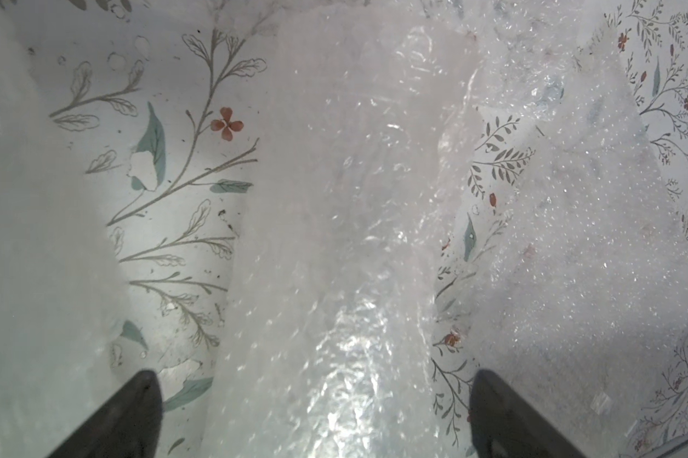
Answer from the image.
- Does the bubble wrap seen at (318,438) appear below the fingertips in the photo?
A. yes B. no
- A
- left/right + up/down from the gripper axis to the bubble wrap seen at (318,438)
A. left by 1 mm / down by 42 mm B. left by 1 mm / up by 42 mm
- A
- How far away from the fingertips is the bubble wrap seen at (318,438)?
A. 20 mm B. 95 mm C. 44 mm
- C
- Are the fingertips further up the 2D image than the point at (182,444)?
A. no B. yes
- B
